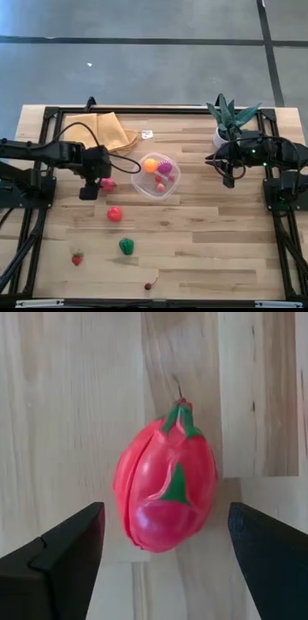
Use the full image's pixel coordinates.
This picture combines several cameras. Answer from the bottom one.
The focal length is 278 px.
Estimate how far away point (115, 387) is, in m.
0.151
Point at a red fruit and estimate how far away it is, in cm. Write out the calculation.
Location: (163, 490)
Opposite edges: (142, 430), (188, 537)
Size in pixels = √((188 − 142)² + (537 − 430)²) = 116 px
Actual size ≈ 5.1 cm
Distance from the camera = focal length × actual size / size in pixels = 278 × 5.1 / 116 = 12.2 cm
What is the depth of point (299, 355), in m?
0.150
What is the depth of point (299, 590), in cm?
6.7
